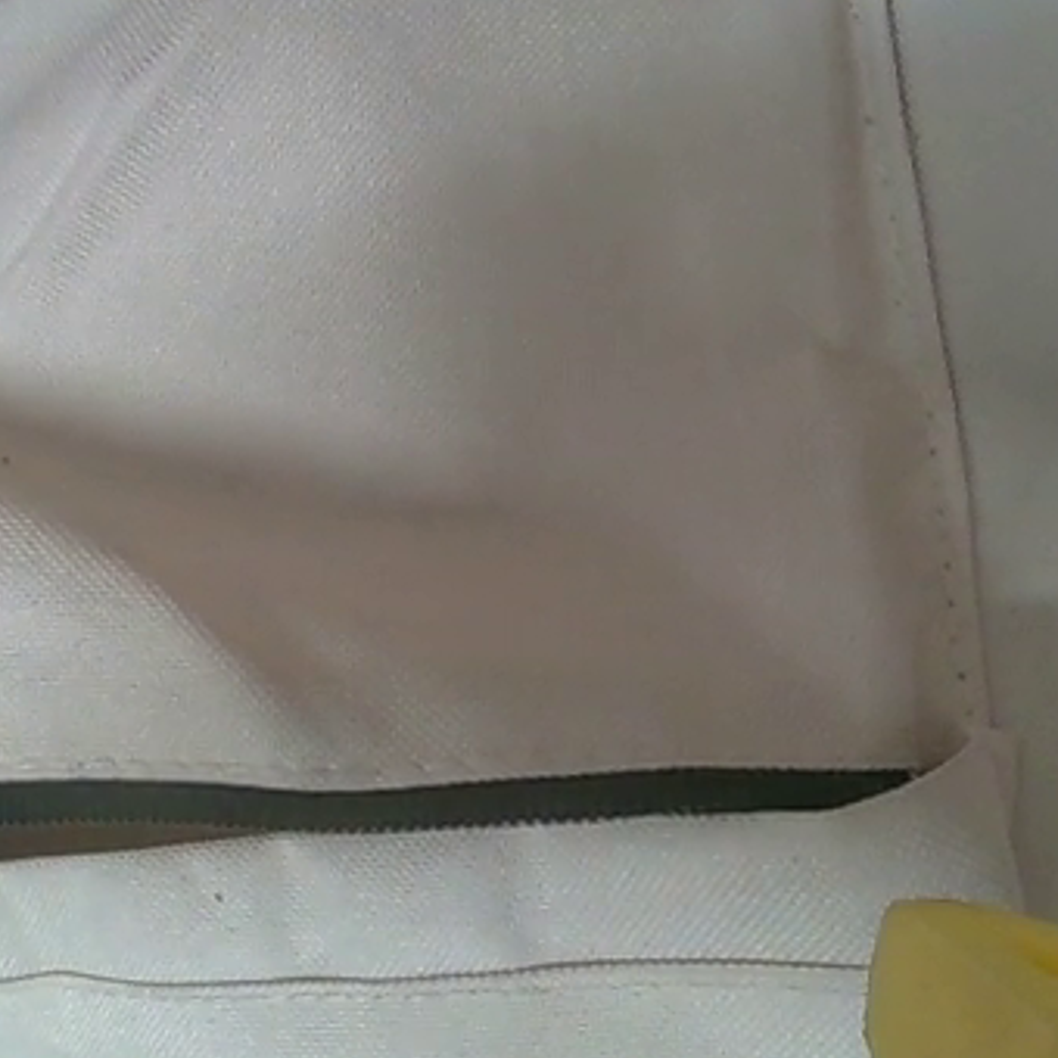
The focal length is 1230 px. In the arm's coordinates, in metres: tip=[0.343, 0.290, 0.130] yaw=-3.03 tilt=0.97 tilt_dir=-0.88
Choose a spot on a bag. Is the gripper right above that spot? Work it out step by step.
Bag: pixel (527, 614)
Going straight down, the gripper lands at: (709, 945)
Error right in the image ≈ -0.017 m
Error up in the image ≈ 0.039 m
Image right, in the arm's axes = (cos(yaw), sin(yaw)) = (cos(-3.03), sin(-3.03)) = (-0.994, -0.111)
Image up, in the arm's axes = (-sin(yaw), cos(yaw)) = (0.111, -0.994)
Move = error right × image right + error up × image up = -0.017 × (-0.994, -0.111) + 0.039 × (0.111, -0.994) = (0.021, -0.037) m
Target = tip + move = (0.343, 0.290) + (0.021, -0.037) = (0.364, 0.253) m
Distance to move = √(0.021² + (-0.037)²) = 0.043 m
Lined up (within 0.02 m)? 0.043 ≥ 0.02, so no
